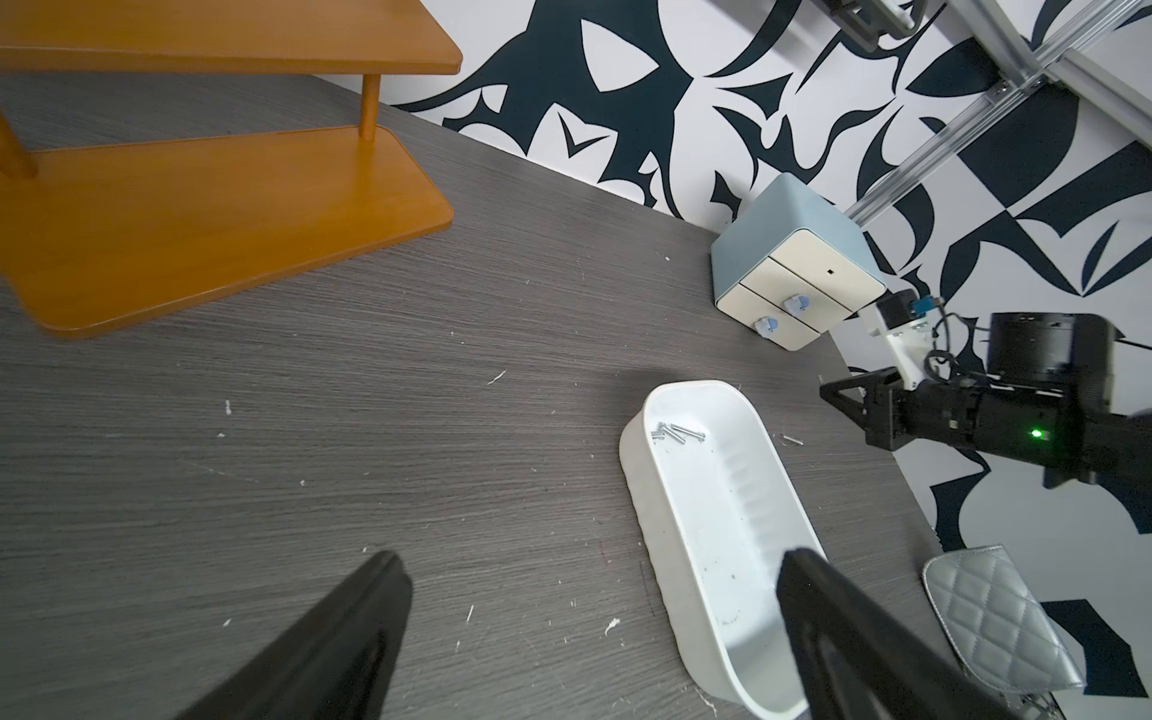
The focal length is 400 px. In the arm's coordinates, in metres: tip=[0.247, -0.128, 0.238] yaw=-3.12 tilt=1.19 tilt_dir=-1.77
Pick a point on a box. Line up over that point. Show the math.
Box: pixel (728, 518)
Going straight down, the gripper lands at: (411, 644)
Offset right in the picture ≈ 0.291 m
Offset up in the picture ≈ 0.111 m
Picture right, in the arm's axes = (cos(yaw), sin(yaw)) = (cos(-3.12), sin(-3.12)) = (-1.000, -0.022)
Picture up, in the arm's axes = (-sin(yaw), cos(yaw)) = (0.022, -1.000)
Move = offset right × picture right + offset up × picture up = 0.291 × (-1.000, -0.022) + 0.111 × (0.022, -1.000) = (-0.289, -0.117) m
New position = tip + move = (0.247, -0.128) + (-0.289, -0.117) = (-0.042, -0.245) m
Distance to move = √((-0.289)² + (-0.117)²) = 0.312 m
Lined up to begin with (within 0.02 m)? 0.312 ≥ 0.02, so no
